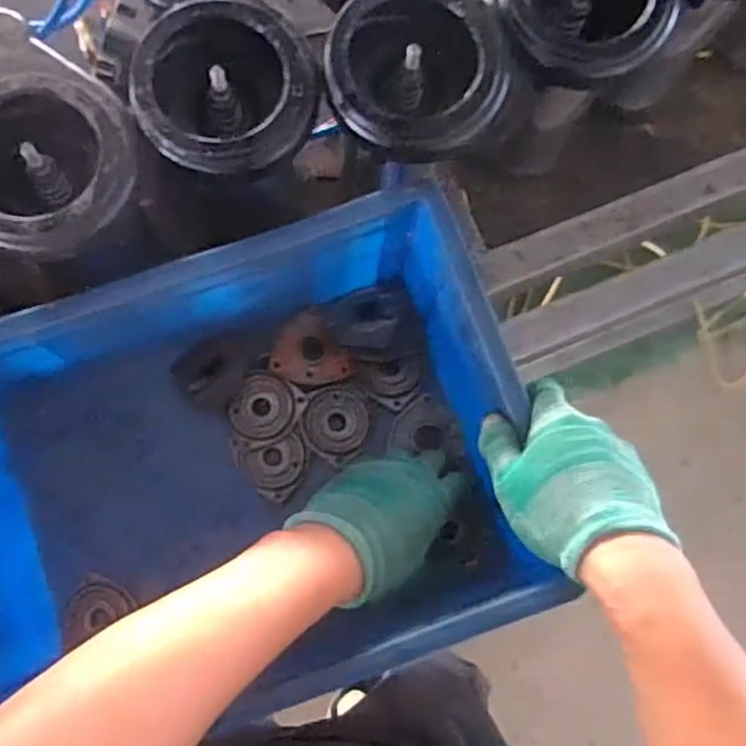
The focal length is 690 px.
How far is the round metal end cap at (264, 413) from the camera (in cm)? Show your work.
Opposite edges: (228, 408), (300, 408)
Physical size ≈ 5.9 cm
Size in pixels = 300 − 228 = 72 px
Distance from the camera = focal length × physical size / size in pixels = 690 × 5.9 / 72 = 56.5 cm
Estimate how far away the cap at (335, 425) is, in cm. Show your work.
Opposite edges: (337, 386), (336, 466)
Physical size ≈ 6.7 cm
Size in pixels = √((337 − 336)² + (466 − 386)²) = 80 px
Distance from the camera = focal length × physical size / size in pixels = 690 × 6.7 / 80 = 57.8 cm
